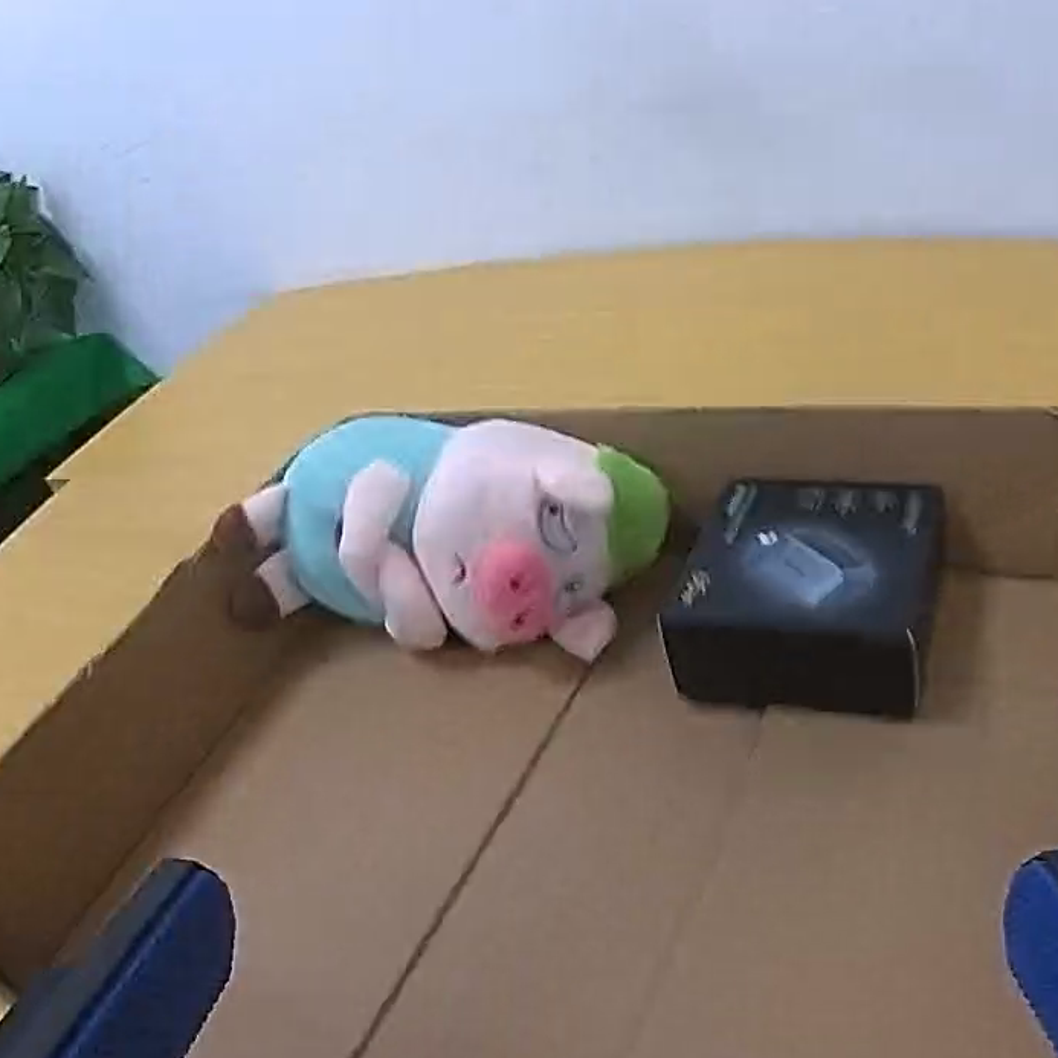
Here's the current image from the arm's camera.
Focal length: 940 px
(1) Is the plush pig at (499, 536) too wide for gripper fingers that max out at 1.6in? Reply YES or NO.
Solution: YES
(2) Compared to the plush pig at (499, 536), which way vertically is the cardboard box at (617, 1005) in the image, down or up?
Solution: Down
